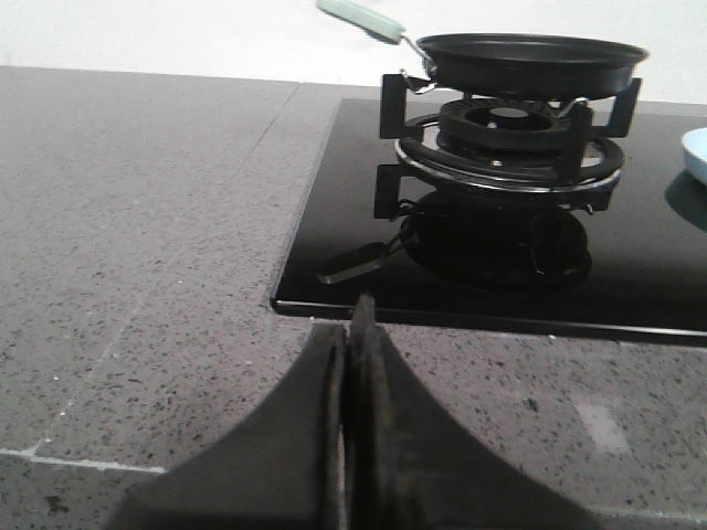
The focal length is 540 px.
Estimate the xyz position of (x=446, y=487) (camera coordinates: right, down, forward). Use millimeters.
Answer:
(10, 28, 61)

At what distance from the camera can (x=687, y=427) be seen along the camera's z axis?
7.71 inches

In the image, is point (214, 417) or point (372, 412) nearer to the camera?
point (372, 412)

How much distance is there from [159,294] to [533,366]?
0.562 ft

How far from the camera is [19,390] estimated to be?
20.0cm

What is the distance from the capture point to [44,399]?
0.644 ft

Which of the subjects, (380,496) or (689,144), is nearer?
(380,496)

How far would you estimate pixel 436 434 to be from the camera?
7.5 centimetres

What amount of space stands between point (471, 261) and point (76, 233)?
0.222 meters

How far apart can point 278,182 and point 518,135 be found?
17.6cm

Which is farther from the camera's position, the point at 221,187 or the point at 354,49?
the point at 354,49

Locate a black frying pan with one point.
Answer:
[531,64]

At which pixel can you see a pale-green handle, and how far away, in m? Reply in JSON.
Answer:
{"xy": [359, 18], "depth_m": 0.363}

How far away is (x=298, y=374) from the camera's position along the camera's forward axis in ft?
0.320

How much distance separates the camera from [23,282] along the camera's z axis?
0.264m

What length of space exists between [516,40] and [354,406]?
450 millimetres

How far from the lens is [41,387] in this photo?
202 millimetres

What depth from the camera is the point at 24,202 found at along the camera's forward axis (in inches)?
13.63

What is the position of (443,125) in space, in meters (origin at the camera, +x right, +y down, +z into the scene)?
(0.070, -0.091, 0.428)
